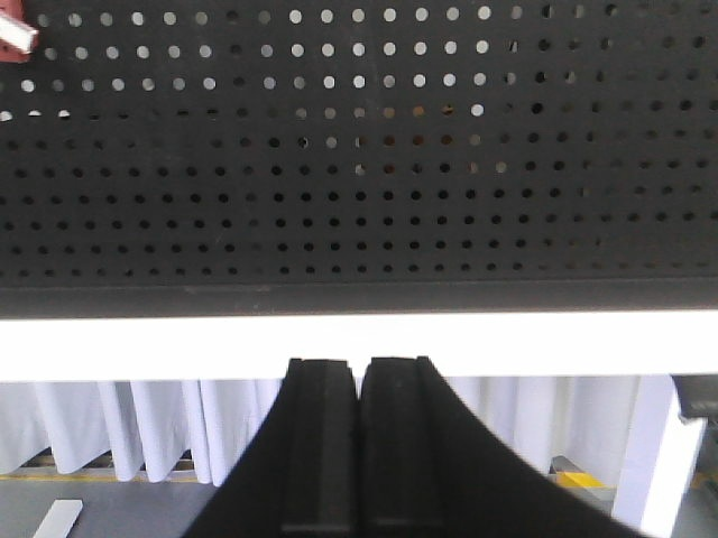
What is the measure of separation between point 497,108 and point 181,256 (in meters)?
0.20

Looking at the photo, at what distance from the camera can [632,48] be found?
28.8 cm

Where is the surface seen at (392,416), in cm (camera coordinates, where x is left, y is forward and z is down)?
(-0.6, 9.2, 2.8)

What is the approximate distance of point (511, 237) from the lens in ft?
1.09

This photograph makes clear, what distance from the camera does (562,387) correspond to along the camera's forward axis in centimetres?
122.3

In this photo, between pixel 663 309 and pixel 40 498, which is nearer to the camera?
pixel 663 309

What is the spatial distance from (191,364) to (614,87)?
0.29m

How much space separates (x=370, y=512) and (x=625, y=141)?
0.959 feet

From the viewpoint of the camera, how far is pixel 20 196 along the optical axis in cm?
32.1

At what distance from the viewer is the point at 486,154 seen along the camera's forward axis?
1.019 feet

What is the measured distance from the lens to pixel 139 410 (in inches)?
48.09

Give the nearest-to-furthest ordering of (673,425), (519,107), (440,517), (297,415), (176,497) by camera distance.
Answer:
(440,517) < (297,415) < (519,107) < (673,425) < (176,497)

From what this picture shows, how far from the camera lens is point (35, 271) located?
1.118 ft

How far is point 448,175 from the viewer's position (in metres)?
0.32

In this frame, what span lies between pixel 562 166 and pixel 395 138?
0.10m

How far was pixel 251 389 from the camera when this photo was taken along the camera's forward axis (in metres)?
1.25

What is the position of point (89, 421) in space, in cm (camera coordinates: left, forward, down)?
(62.8, 130.7, 40.2)

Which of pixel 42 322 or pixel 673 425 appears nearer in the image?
pixel 42 322

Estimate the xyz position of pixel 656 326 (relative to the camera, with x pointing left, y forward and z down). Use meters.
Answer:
(-0.185, 0.346, 0.047)

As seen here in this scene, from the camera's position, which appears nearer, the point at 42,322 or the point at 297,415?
the point at 297,415

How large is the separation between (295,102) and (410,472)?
0.824ft

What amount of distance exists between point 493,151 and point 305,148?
104 mm

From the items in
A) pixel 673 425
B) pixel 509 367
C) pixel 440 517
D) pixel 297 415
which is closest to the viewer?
pixel 440 517
